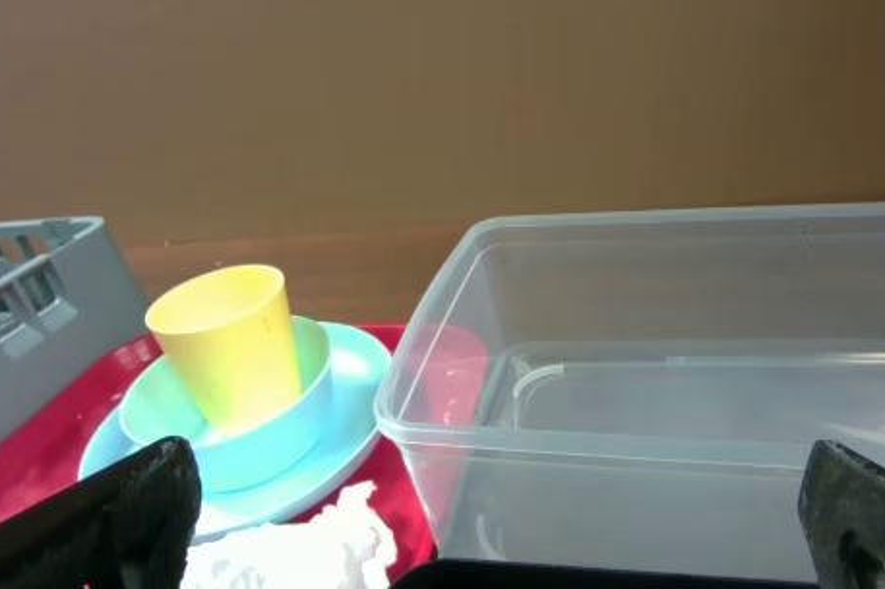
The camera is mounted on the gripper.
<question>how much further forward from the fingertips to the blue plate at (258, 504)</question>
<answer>about 6.4 inches</answer>
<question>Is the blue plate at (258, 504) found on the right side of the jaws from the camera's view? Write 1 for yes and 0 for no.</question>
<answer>0</answer>
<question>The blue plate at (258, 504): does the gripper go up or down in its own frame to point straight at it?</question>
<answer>down</answer>
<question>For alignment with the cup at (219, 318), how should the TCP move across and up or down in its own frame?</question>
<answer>left by 6.4 inches; down by 4.7 inches</answer>
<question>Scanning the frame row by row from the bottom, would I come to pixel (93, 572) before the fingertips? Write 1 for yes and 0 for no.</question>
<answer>1</answer>
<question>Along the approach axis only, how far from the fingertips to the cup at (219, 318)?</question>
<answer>about 9.3 inches</answer>
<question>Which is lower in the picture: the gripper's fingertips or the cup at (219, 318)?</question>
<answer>the gripper's fingertips</answer>
